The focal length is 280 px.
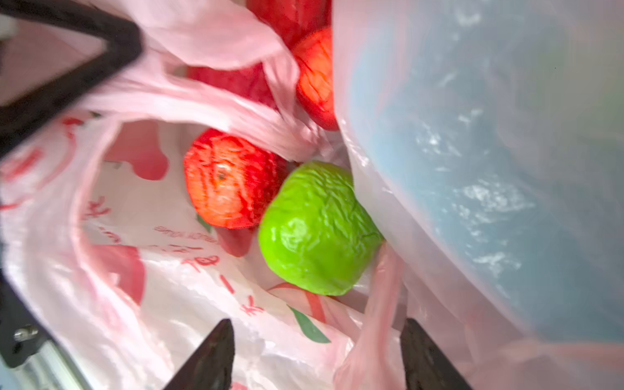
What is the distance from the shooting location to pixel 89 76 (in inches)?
4.49

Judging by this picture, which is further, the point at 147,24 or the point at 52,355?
the point at 52,355

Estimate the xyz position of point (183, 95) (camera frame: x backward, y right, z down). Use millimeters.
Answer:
(-130, -60, -44)

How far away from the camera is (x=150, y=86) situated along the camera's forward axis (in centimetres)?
12.6

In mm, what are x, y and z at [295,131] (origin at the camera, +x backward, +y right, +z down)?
(-160, -9, -35)

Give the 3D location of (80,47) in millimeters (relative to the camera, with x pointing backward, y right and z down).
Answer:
(-113, -95, -57)

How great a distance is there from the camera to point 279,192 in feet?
0.497

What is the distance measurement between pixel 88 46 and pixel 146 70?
0.022m

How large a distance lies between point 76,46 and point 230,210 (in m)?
0.094

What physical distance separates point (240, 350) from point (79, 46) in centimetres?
17.1

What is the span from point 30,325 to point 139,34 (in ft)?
0.895

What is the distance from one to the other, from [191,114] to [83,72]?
0.138ft

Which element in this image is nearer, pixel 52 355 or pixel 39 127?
pixel 39 127

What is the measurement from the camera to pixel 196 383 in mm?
72

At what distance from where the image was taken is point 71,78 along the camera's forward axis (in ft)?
0.373

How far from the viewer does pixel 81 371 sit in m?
0.242

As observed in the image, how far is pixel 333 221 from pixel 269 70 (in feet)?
0.268

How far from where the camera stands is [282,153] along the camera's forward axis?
0.161m

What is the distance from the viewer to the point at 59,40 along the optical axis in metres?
0.108

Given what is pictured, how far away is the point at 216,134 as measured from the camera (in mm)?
156
